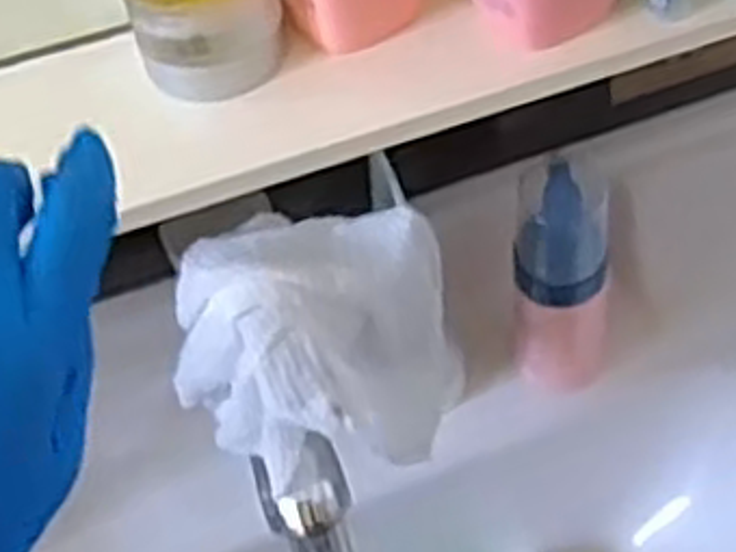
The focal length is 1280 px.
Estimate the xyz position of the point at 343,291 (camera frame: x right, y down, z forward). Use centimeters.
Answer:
(-0.9, 0.5, 51.5)

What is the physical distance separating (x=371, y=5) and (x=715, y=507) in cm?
33.8

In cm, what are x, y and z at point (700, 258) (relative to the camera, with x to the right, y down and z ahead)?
(17.9, -0.9, 67.4)

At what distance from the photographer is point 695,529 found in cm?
67.9

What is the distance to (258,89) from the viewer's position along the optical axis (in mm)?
518

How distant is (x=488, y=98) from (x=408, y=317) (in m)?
0.10

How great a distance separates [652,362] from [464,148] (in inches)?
6.84

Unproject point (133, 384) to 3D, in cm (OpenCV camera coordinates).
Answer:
(-11.5, 5.2, 65.7)

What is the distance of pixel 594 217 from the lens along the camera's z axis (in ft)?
1.92

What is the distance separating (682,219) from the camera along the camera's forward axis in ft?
2.22

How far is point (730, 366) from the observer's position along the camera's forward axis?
664mm

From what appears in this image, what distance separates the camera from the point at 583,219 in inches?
22.95

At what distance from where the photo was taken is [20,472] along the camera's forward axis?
0.32 metres

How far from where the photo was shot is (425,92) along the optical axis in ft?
1.71

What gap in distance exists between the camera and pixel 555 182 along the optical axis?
0.58 metres

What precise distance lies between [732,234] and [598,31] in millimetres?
205
